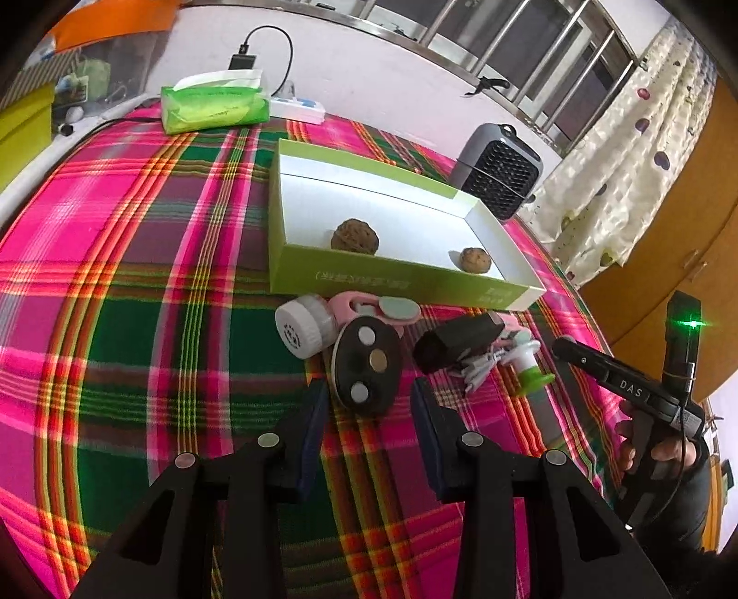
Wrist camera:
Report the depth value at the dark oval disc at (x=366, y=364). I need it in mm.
Somewhere near 125 mm.
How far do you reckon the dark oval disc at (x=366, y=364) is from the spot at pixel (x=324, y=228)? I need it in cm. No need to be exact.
Roughly 12 cm in a straight line.
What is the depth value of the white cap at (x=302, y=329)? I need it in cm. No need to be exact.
I'd say 12 cm.
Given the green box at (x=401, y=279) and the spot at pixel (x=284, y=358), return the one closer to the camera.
Pretty sure it's the spot at pixel (x=284, y=358).
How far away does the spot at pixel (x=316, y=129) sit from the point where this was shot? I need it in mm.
I'd say 355 mm.
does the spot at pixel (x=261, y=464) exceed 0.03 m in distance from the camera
yes
